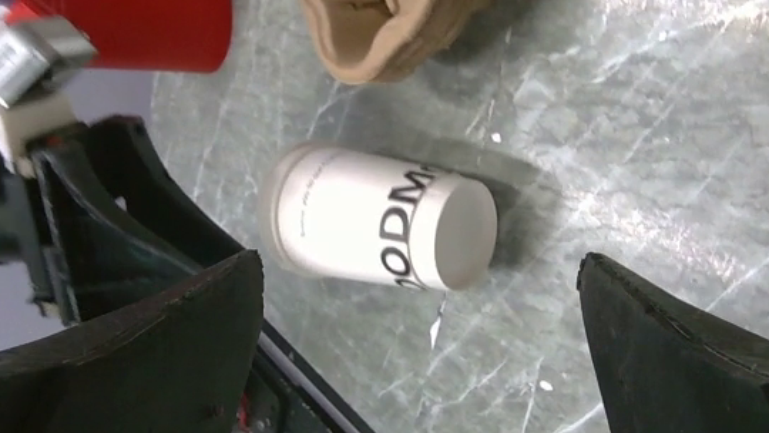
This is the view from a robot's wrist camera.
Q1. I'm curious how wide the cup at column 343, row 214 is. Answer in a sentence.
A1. The cup at column 343, row 214 is approximately 6.9 cm in width.

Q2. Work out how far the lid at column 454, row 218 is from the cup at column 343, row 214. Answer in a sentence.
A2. The distance from the lid at column 454, row 218 to the cup at column 343, row 214 is 6.0 cm.

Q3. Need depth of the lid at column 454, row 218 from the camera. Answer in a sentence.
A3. The lid at column 454, row 218 has a depth from the camera of 28.3 cm.

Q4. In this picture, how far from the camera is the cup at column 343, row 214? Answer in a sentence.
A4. From the viewpoint of this photo, the cup at column 343, row 214 is 29.6 cm away.

